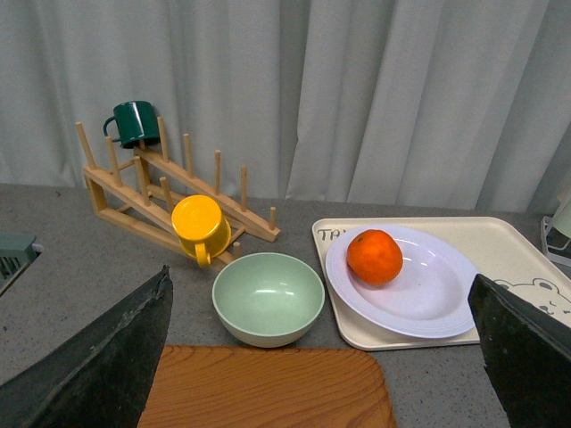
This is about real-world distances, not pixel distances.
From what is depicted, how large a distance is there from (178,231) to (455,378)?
1.236ft

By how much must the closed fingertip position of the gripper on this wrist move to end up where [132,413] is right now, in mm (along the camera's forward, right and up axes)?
(-22, -45, -25)

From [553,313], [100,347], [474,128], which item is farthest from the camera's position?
[474,128]

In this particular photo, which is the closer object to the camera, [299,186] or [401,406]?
[401,406]

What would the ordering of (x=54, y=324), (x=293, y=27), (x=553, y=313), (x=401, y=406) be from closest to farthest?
1. (x=401, y=406)
2. (x=54, y=324)
3. (x=553, y=313)
4. (x=293, y=27)

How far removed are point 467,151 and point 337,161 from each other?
0.242 m

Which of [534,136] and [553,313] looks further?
[534,136]

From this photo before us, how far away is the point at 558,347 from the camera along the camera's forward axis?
70 millimetres

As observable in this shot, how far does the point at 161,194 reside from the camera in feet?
2.219

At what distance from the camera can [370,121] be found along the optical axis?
0.621 metres

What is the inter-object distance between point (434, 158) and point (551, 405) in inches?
26.12

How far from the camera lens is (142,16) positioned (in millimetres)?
559

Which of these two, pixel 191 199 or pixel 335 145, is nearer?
pixel 191 199

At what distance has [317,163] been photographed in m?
0.680

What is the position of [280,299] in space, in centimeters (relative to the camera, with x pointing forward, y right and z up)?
(48.1, -0.6, -10.7)

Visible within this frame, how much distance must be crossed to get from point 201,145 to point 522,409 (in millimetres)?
650

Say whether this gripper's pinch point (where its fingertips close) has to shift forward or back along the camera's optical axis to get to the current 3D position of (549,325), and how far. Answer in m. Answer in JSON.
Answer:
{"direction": "back", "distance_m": 0.025}

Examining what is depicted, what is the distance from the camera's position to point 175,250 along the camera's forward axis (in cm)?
56.6

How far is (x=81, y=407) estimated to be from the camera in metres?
0.063

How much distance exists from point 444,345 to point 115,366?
459 mm

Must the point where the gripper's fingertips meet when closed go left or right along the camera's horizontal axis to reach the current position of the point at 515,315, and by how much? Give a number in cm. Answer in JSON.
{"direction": "right", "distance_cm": 4.2}

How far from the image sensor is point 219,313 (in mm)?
392

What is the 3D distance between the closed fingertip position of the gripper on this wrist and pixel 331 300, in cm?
40.0

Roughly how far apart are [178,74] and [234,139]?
0.144m

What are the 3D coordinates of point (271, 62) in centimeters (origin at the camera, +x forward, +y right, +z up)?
(58.0, -2.2, 25.7)

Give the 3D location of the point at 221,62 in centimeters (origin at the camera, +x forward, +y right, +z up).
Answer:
(58.9, -10.5, 26.1)

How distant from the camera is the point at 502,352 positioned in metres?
0.085
